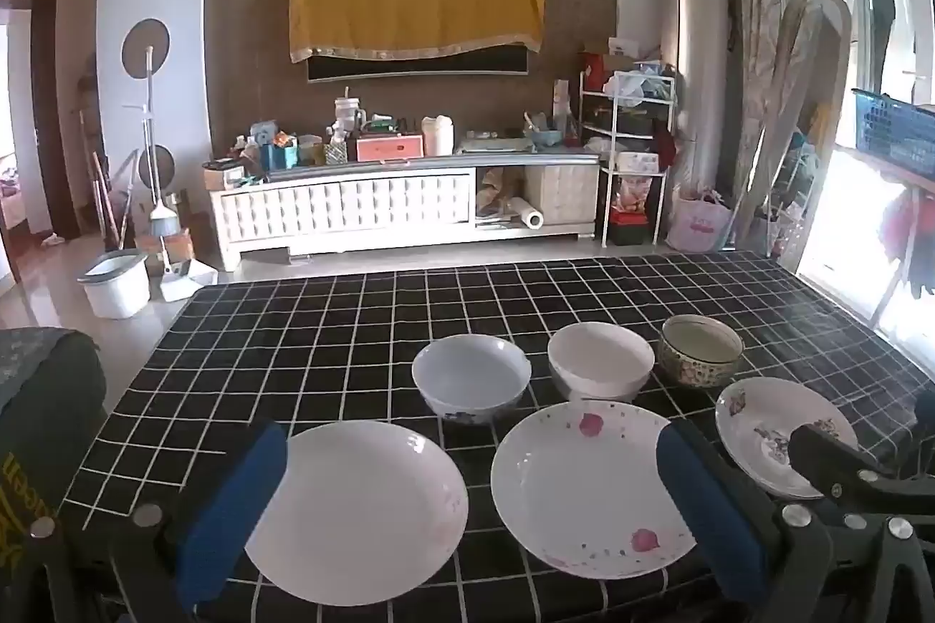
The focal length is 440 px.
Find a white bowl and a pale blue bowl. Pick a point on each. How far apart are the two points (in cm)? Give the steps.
White bowl: at (601, 361), depth: about 47.9 cm
Pale blue bowl: at (472, 378), depth: about 46.0 cm
Offset in the image plane: about 14.7 cm
Depth offset = 47.9 - 46.0 = 1.9 cm
Distance = sqrt(offset in the image plane^2 + depth offset^2) = sqrt(14.7^2 + 1.9^2) = 14.8 cm
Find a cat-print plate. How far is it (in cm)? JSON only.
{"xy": [779, 435], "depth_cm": 37.2}
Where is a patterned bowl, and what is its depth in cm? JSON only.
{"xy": [701, 351], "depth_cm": 46.5}
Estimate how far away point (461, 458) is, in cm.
38.9
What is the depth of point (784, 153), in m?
1.964
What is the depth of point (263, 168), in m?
1.684
